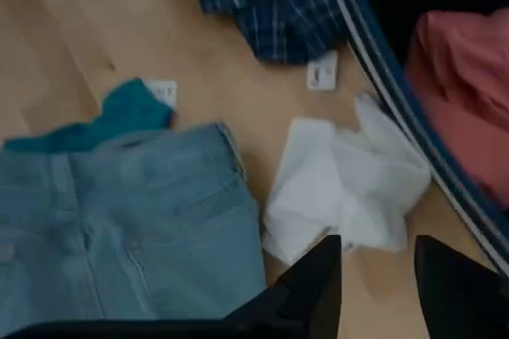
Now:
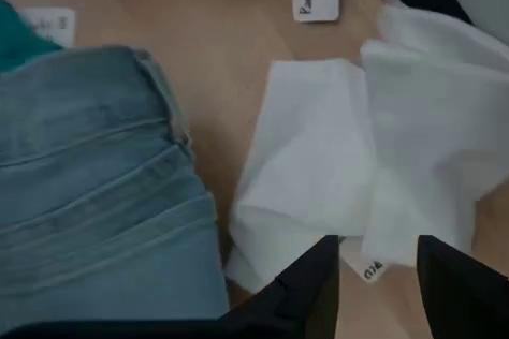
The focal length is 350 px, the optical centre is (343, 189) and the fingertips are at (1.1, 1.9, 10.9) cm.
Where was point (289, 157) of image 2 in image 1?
[299, 180]
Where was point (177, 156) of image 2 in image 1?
[238, 180]
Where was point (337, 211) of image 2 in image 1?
[325, 213]
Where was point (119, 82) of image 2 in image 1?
[212, 142]
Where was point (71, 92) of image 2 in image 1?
[190, 148]
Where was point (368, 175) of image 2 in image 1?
[340, 196]
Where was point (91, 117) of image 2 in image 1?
[198, 160]
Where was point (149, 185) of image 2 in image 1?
[224, 195]
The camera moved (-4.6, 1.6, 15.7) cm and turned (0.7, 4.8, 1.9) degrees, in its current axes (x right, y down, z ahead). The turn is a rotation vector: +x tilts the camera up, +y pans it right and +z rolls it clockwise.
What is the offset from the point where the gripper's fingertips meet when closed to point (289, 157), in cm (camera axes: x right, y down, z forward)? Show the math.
Same point in image 1: (299, 180)
Lens distortion: small
Corrected for the turn = (299, 180) rotated by (-0.7, -4.8, -1.9) degrees = (269, 186)
Shift in y = 186 - 157 = 29 px
Pixels from centre = 186 - 189 = -3 px
Depth = (focal length * move down - pixels from centre * move ahead) / shift = (350 * 1.6 - (-3) * 15.7) / 29 = (560 - (-47.1)) / 29 = 607.1 / 29 = 20.9 cm
Right of the camera = (x - centre x) * depth / focal length = (289 - 343) * 20.9 / 350 = -3.2 cm
Down from the camera = (y - centre y) * depth / focal length = (157 - 189) * 20.9 / 350 = -1.9 cm
Offset = (right, down, depth) - fingertips = (-3.2, -1.9, 20.9) - (1.1, 1.9, 10.9) = (-4.3, -3.8, 10.0) cm
Between the fingers? no
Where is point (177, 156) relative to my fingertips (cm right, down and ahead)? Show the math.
Same point in image 1: (238, 180)
Lens distortion: small
Corrected for the turn = (238, 180) rotated by (-0.7, -4.8, -1.9) degrees = (205, 188)
Shift in y = 188 - 156 = 32 px
Pixels from centre = 188 - 189 = -1 px
Depth = (focal length * move down - pixels from centre * move ahead) / shift = (350 * 1.6 - (-1) * 15.7) / 32 = (560 - (-15.7)) / 32 = 575.7 / 32 = 18.0 cm
Right of the camera = (x - centre x) * depth / focal length = (177 - 343) * 18.0 / 350 = -8.5 cm
Down from the camera = (y - centre y) * depth / focal length = (156 - 189) * 18.0 / 350 = -1.7 cm
Offset = (right, down, depth) - fingertips = (-8.5, -1.7, 18.0) - (1.1, 1.9, 10.9) = (-9.6, -3.6, 7.1) cm
Between the fingers? no
